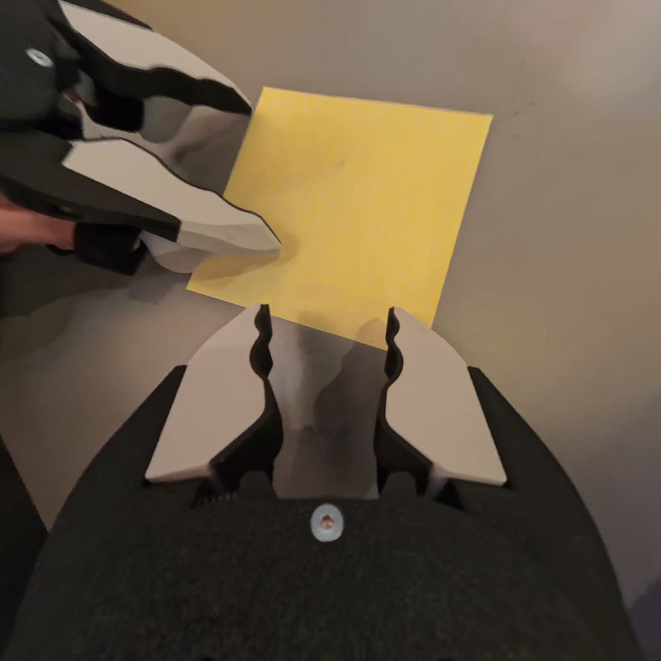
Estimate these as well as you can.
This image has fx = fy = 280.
Q1. The spot at (28, 181) vs the spot at (491, 263), which is nearer the lens?
[A] the spot at (28, 181)
[B] the spot at (491, 263)
A1. [A]

Q2. I'm wondering how far the spot at (28, 181) is from the spot at (544, 264).
[A] 5.0 inches
[B] 9.0 inches
[C] 16.0 inches
A2. [B]

Q3. What's the distance to the spot at (577, 277) from the camera position?
[A] 5.9 inches
[B] 1.9 inches
[C] 3.3 inches
A3. [A]

